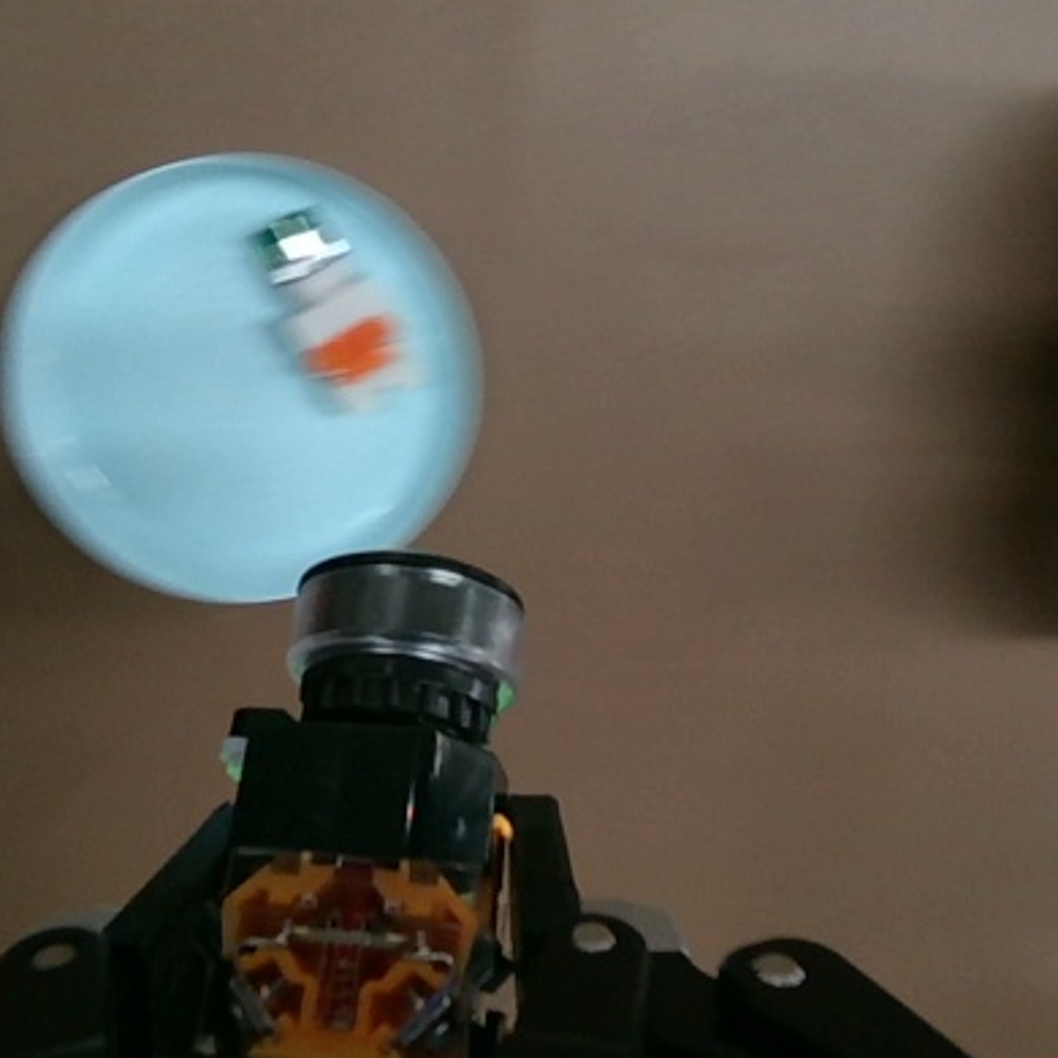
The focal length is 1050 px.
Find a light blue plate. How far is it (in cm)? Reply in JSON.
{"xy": [172, 432], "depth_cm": 43.9}
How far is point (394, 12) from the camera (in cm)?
40.4
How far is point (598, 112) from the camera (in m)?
0.42
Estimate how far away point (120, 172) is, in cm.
41.1
